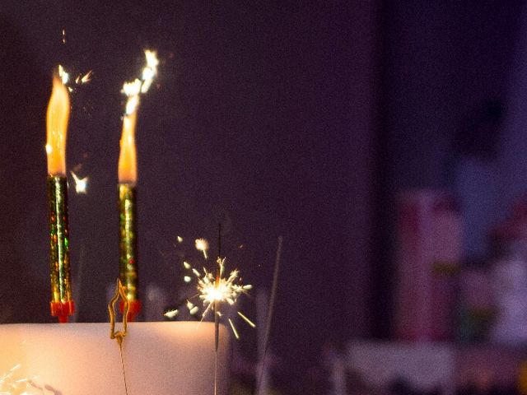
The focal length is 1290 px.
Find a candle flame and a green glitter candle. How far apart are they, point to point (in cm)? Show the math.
Candle flame: pixel (57, 127), depth ≈ 112.9 cm
Green glitter candle: pixel (58, 202), depth ≈ 103.0 cm
Offset in the image plane ≈ 6.7 cm
Depth offset = 112.9 - 103.0 = 9.9 cm
Distance = √(offset in the image plane² + depth offset²) = √(6.7² + 9.9²) = 12.0 cm
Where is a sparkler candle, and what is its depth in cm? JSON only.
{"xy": [130, 183], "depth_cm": 108.8}
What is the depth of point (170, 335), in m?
0.97
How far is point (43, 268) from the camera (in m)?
1.53
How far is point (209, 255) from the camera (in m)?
1.61
